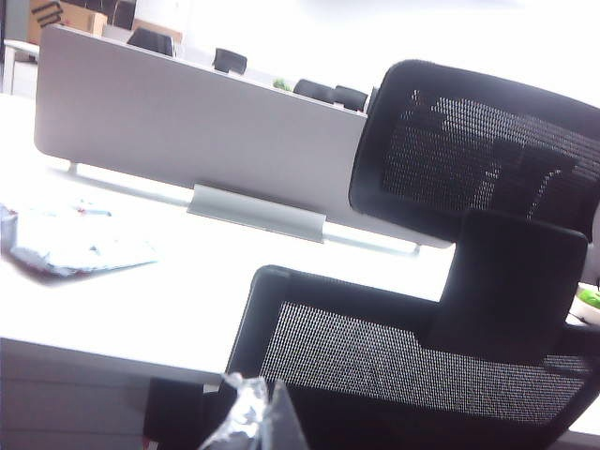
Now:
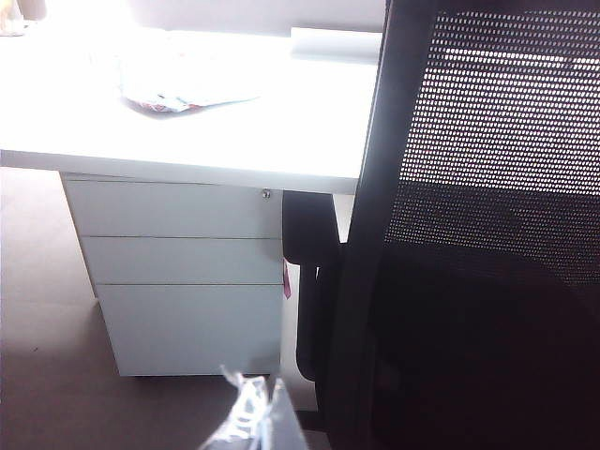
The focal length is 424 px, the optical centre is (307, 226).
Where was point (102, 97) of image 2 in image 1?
out of view
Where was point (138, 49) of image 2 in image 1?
[37, 205]
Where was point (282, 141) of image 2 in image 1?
[162, 323]
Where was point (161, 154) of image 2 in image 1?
[37, 334]
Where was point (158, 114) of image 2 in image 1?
[44, 278]
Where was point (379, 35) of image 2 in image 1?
[271, 203]
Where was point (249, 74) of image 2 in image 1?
[146, 231]
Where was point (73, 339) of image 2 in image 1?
out of view
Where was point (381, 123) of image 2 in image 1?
[240, 361]
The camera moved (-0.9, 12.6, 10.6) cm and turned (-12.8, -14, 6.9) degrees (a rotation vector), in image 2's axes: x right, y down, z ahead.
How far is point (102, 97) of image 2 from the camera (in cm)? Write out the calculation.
Match in image 1: out of view, so can't triangulate
Depth ≈ 68.1 cm
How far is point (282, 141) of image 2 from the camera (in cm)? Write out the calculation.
Match in image 1: (162, 323)
Lens distortion: small
Corrected for the turn = (162, 323) rotated by (12.8, 14, -6.9) degrees = (279, 234)
Parallax in y = 234 - 141 = 93 px
Pixels from centre = 234 - 226 = 8 px
Depth = (focal length * move down - pixels from centre * move ahead) / parallax = (424 * 12.6 - 8 * 10.6) / 93 = (5342.4 - 84.8) / 93 = 5257.6 / 93 = 56.5 cm
